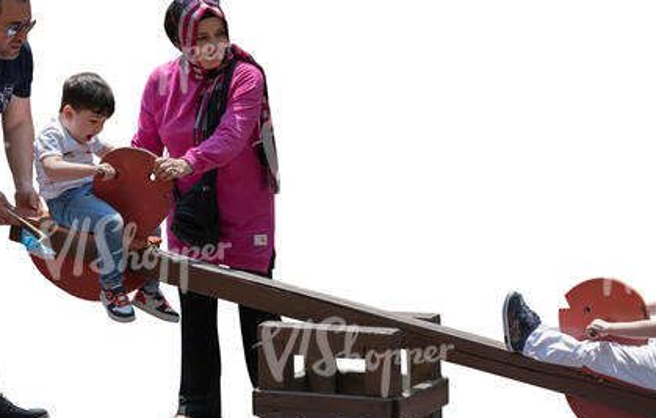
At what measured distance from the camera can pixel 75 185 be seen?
20.7 feet

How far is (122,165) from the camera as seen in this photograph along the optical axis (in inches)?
247

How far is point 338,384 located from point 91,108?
60.3 inches

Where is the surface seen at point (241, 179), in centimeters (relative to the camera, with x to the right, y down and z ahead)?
(-38, -13, 656)

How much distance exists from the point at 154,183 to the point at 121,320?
585mm

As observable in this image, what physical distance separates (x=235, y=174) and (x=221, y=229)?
0.25m

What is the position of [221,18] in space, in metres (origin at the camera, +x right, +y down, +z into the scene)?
(-0.46, -0.82, 6.42)

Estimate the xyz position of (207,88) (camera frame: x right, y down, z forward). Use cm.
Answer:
(-52, -52, 650)

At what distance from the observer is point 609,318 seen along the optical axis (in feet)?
18.7

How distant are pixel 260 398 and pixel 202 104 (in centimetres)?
136

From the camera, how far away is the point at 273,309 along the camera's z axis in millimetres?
6128

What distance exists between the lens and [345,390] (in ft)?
19.9

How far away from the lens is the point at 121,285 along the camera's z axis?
6246mm

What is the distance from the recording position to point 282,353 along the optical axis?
5864 millimetres

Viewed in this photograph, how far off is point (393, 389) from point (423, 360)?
0.34 metres

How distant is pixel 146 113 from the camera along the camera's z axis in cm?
669

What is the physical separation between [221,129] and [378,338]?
3.97 feet

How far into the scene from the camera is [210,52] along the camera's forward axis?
6.42 meters
